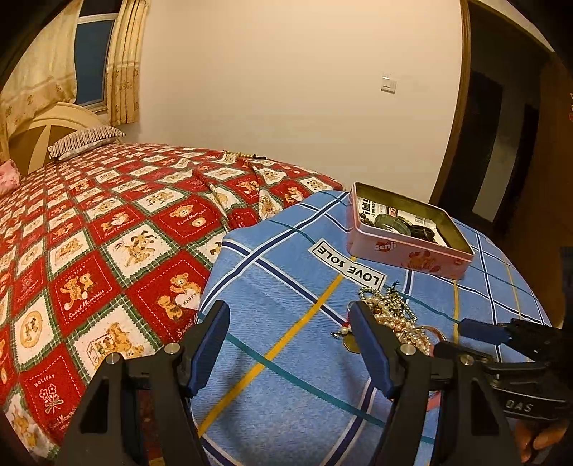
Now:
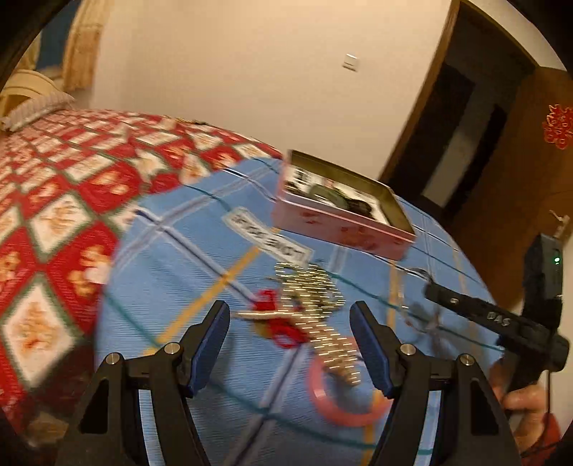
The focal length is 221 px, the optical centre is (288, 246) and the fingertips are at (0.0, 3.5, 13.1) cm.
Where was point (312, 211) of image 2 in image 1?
[384, 240]
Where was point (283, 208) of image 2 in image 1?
[359, 238]
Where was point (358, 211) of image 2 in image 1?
[421, 236]
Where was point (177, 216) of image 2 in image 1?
[267, 248]
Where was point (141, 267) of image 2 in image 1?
[241, 294]
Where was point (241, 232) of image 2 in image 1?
[326, 261]
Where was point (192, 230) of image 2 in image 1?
[282, 261]
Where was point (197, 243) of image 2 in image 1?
[289, 272]
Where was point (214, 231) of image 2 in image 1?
[302, 261]
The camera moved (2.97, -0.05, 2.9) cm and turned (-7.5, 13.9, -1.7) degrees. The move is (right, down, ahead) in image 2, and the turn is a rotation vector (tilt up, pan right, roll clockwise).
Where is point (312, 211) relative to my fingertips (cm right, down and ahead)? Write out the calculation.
In image 1: (384, 240)
Lens distortion: too large to triangulate
Depth ≈ 24.3 cm
Right of the camera = (x - centre x) * depth / focal length = (312 - 288) * 24.3 / 221 = 2.6 cm
Down from the camera = (y - centre y) * depth / focal length = (211 - 246) * 24.3 / 221 = -3.8 cm
From the fingertips = (right, down, depth) - fingertips = (2.6, -3.8, 24.3) - (0.0, 3.5, 13.1) = (2.6, -7.3, 11.2) cm
Would the fingertips close on that exact spot? no
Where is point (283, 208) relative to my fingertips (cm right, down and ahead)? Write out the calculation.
In image 1: (359, 238)
Lens distortion: too large to triangulate
Depth ≈ 24.2 cm
Right of the camera = (x - centre x) * depth / focal length = (283 - 288) * 24.2 / 221 = -0.5 cm
Down from the camera = (y - centre y) * depth / focal length = (208 - 246) * 24.2 / 221 = -4.2 cm
From the fingertips = (right, down, depth) - fingertips = (-0.5, -4.2, 24.2) - (0.0, 3.5, 13.1) = (-0.5, -7.7, 11.1) cm
Would the fingertips close on that exact spot? no
